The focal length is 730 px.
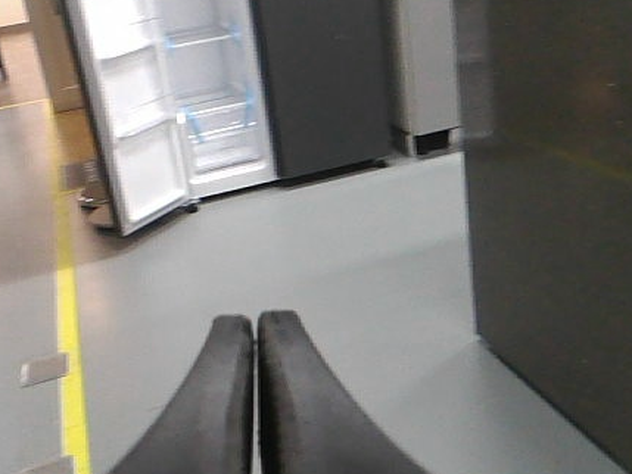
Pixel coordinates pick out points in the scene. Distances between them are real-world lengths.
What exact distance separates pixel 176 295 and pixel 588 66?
1378 millimetres

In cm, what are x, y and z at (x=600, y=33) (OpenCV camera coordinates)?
(41.7, -30.2, 110.4)

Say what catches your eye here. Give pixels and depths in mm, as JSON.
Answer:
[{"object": "distant dark grey fridge", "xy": [307, 8], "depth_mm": 2647}]

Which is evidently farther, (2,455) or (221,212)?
(221,212)

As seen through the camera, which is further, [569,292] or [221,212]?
[221,212]

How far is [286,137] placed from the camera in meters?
2.801

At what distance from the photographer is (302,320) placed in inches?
76.58

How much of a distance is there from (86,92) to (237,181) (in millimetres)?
777

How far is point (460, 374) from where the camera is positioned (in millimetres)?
1672

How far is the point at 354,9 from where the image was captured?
2.714 m

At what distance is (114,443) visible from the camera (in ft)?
5.165

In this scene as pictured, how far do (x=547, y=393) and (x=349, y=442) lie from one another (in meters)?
1.584

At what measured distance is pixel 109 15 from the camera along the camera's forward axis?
229.2 cm

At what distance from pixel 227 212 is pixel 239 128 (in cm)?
36.0

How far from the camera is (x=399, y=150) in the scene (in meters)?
3.109

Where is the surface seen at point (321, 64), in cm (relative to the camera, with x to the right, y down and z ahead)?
(2.3, -65.7, 274.2)

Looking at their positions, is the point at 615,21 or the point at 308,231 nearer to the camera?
the point at 615,21

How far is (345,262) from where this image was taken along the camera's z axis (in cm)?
222.6
